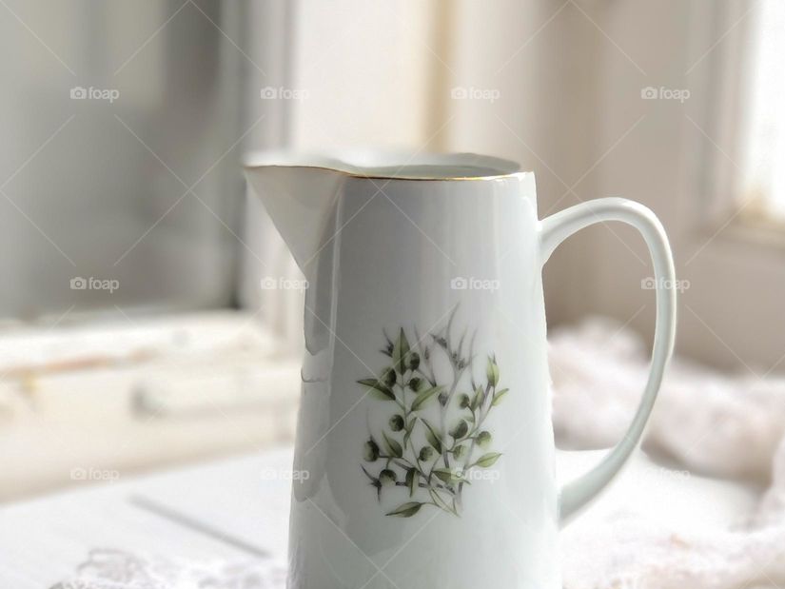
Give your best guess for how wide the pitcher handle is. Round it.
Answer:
6 cm or so.
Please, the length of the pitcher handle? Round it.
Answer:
Somewhere around 11 cm.
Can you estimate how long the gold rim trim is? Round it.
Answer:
It's about 10 cm long.
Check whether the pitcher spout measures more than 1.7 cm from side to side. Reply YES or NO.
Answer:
YES
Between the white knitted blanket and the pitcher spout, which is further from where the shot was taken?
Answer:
That would be the white knitted blanket.
